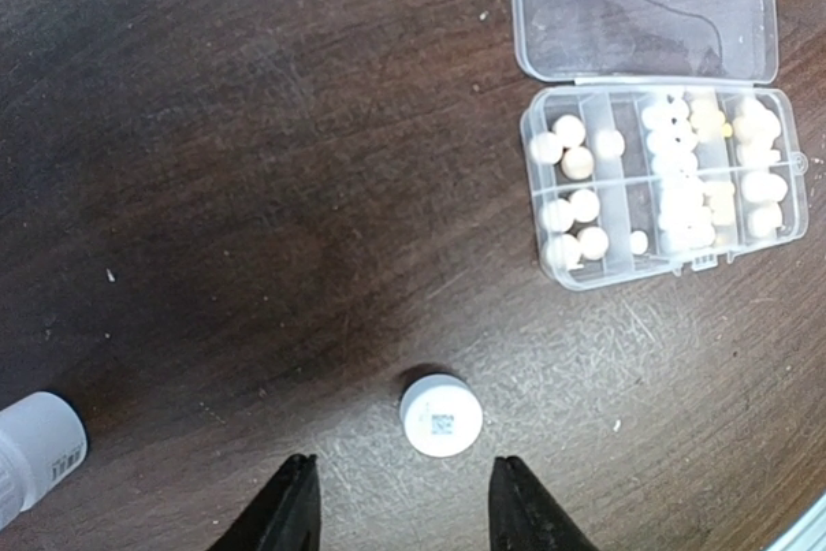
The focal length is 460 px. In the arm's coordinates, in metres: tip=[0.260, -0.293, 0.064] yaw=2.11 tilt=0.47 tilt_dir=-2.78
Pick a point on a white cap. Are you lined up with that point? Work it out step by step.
White cap: at (441, 412)
Spot straight below the gripper: (389, 404)
Error right in the image ≈ 0.014 m
Error up in the image ≈ 0.001 m
Image right, in the arm's axes = (cos(yaw), sin(yaw)) = (cos(2.11), sin(2.11)) = (-0.513, 0.858)
Image up, in the arm's axes = (-sin(yaw), cos(yaw)) = (-0.858, -0.513)
Move = error right · image right + error up · image up = 0.014 · (-0.513, 0.858) + 0.001 · (-0.858, -0.513) = (-0.008, 0.011) m
New position = tip + move = (0.260, -0.293) + (-0.008, 0.011) = (0.252, -0.282) m
Length of the move = √((-0.008)² + 0.011²) = 0.014 m
Lined up (within 0.02 m)? 0.014 < 0.02, so yes
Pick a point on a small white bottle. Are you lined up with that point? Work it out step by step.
Small white bottle: at (30, 442)
Spot straight below the gripper: (389, 404)
Error right in the image ≈ -0.121 m
Error up in the image ≈ -0.014 m
Image right, in the arm's axes = (cos(yaw), sin(yaw)) = (cos(2.11), sin(2.11)) = (-0.513, 0.858)
Image up, in the arm's axes = (-sin(yaw), cos(yaw)) = (-0.858, -0.513)
Move = error right · image right + error up · image up = -0.121 · (-0.513, 0.858) + (-0.014) · (-0.858, -0.513) = (0.074, -0.097) m
New position = tip + move = (0.260, -0.293) + (0.074, -0.097) = (0.334, -0.390) m
Length of the move = √(0.074² + (-0.097)²) = 0.122 m
Lined up (within 0.02 m)? 0.122 ≥ 0.02, so no
